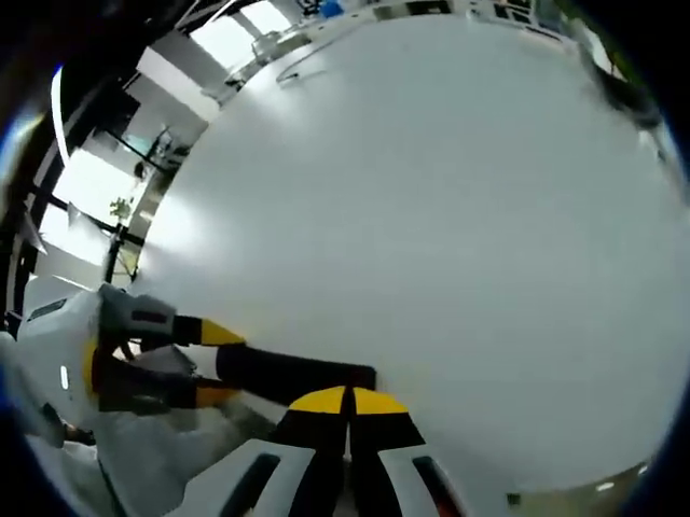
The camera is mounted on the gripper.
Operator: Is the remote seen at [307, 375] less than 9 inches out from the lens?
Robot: yes
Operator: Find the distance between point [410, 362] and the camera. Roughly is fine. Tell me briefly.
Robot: 5 inches from the camera.
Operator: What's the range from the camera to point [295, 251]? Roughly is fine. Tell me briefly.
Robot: Estimated at 7 inches.
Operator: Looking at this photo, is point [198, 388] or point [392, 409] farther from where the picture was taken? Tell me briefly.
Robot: Point [198, 388] is the more distant one.
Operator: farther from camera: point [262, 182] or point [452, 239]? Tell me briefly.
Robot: Point [262, 182], I'd say.
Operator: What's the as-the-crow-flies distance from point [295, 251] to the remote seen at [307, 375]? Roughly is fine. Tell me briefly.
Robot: I get 4 inches.
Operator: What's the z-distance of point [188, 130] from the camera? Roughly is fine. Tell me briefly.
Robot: It's roughly 113 inches from the lens.
